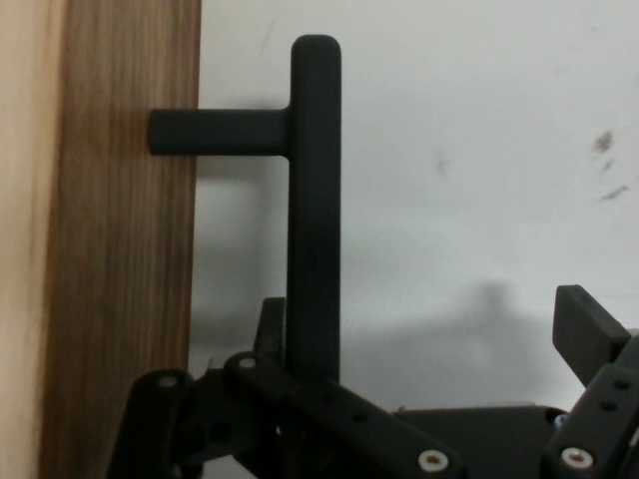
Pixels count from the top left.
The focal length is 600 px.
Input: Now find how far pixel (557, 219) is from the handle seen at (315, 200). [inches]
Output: 4.3 inches
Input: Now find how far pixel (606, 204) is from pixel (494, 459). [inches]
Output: 6.1 inches
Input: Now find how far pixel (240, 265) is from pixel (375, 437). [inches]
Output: 5.3 inches
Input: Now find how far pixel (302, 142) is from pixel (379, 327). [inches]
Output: 3.4 inches
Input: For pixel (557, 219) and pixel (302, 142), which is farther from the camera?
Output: Pixel (557, 219)
